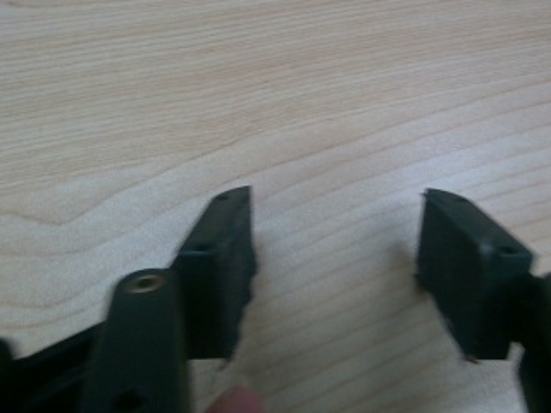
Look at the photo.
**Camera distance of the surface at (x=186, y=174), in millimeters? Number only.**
122

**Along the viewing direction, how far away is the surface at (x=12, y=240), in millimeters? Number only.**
115

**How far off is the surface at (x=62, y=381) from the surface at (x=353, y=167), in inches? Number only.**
4

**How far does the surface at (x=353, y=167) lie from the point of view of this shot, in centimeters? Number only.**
12

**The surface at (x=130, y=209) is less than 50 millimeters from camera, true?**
nope

